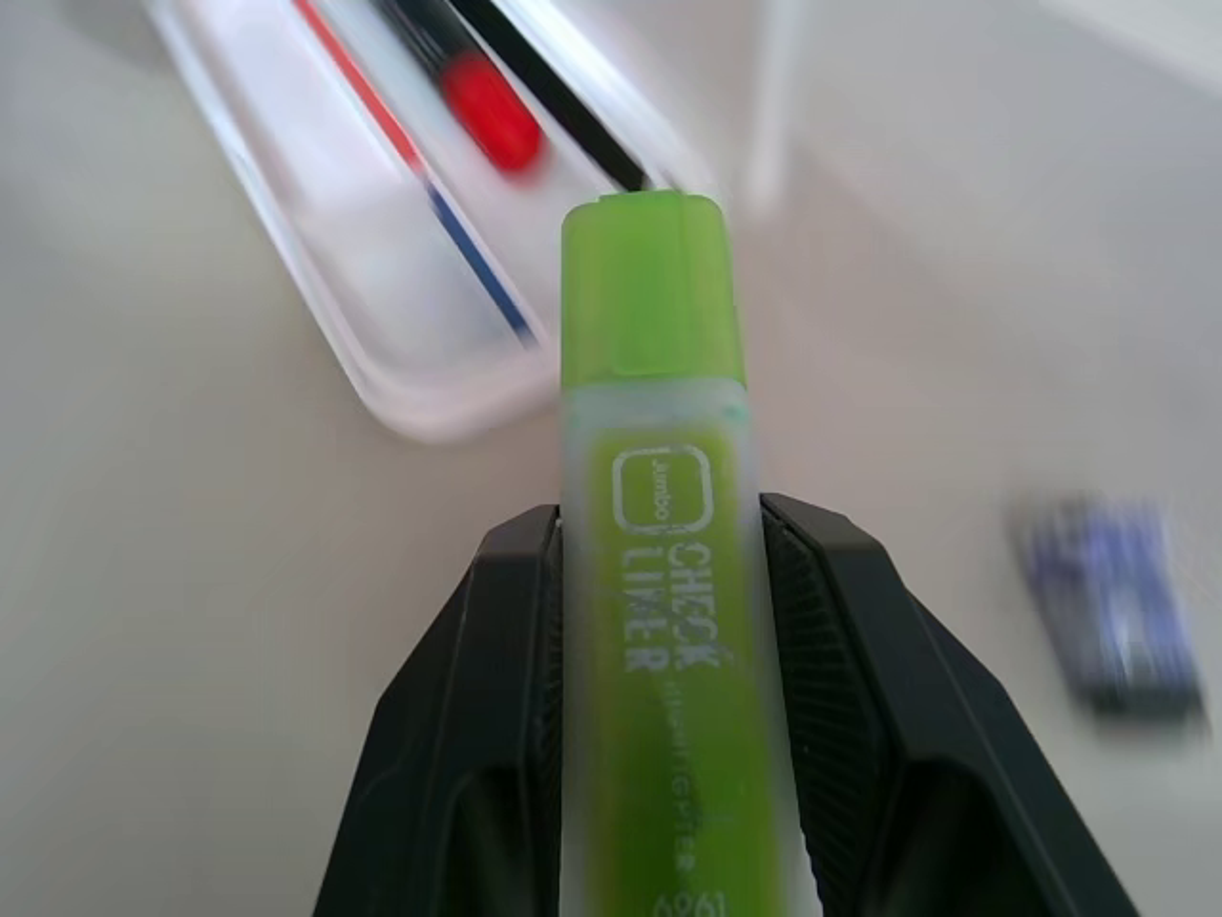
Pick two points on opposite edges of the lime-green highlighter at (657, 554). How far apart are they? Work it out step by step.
Physical size ≈ 2.2 cm
Opposite edges: (570, 555), (763, 553)
Size in pixels = sqrt((763 - 570)^2 + (555 - 553)^2) = 193 px
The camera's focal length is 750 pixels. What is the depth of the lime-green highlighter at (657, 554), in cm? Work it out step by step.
Depth = focal length * physical size / size in pixels = 750 * 2.2 / 193 = 8.5 cm
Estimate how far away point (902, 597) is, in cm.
7.0
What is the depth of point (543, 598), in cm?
7.3
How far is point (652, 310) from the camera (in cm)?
9.6
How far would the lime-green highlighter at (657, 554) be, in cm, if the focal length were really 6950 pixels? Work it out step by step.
Depth = focal length * physical size / size in pixels = 6950 * 2.2 / 193 = 79.2 cm
